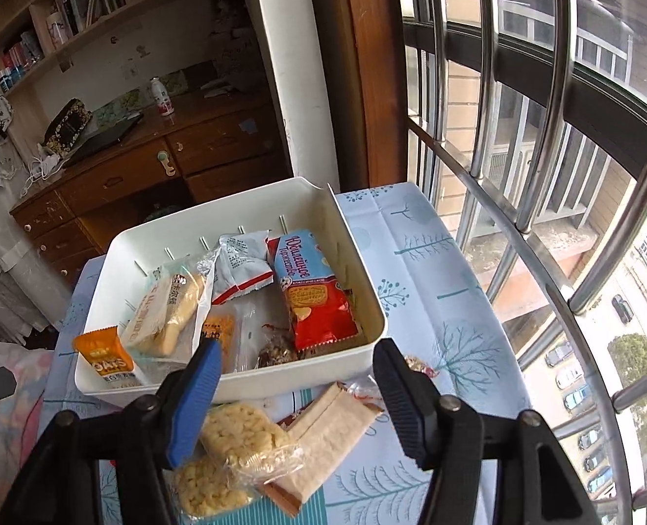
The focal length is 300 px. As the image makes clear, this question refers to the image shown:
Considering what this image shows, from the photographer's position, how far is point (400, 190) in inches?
18.52

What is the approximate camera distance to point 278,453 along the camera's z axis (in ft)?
0.60

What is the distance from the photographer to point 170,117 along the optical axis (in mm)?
779

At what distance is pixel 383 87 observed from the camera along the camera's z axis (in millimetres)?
497

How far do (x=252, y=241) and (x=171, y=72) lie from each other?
115.8cm

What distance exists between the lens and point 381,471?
0.722 feet

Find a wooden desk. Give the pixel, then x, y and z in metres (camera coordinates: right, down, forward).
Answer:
[139, 168], at (-0.567, -0.300, 0.777)

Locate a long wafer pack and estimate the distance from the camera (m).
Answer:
(331, 432), 0.232 m

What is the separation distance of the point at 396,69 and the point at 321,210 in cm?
33.4

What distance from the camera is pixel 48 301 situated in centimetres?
96.6

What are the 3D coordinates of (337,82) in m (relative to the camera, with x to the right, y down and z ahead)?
(0.037, -0.380, 0.551)

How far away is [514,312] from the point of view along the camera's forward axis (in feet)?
3.54

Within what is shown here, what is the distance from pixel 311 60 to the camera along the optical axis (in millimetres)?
496

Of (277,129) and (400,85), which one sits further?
(277,129)

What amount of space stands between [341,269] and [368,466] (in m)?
0.23

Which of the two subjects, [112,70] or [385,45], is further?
[112,70]

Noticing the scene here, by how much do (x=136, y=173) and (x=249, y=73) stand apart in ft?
1.61

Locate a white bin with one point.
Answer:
(345,241)

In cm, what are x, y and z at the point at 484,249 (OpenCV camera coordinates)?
(68.3, -5.5, 114.3)

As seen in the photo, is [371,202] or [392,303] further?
[371,202]

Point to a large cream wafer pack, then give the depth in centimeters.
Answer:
(166, 312), 27.3 centimeters
